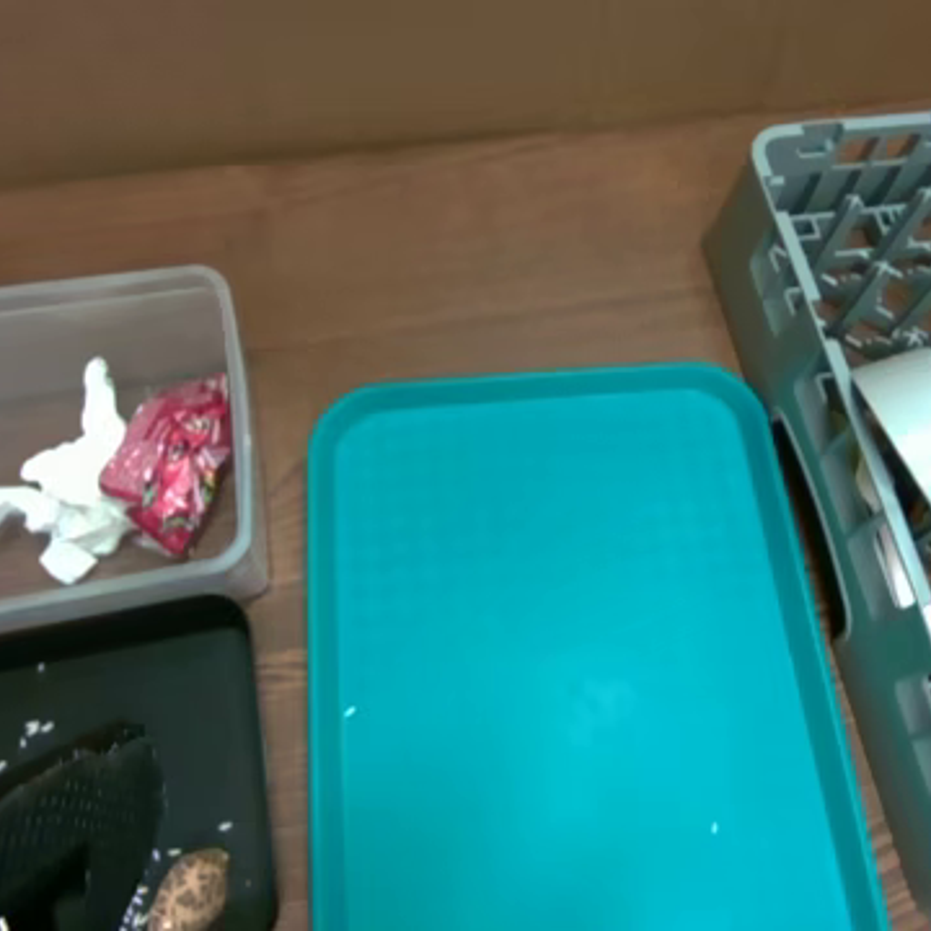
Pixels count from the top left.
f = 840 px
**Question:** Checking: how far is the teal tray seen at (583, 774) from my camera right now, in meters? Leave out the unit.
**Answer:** 0.481

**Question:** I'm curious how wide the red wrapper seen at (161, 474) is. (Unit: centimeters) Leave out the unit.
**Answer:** 5.5

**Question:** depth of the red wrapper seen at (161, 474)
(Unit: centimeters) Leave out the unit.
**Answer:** 47.1

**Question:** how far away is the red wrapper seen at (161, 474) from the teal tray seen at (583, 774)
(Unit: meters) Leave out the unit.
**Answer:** 0.293

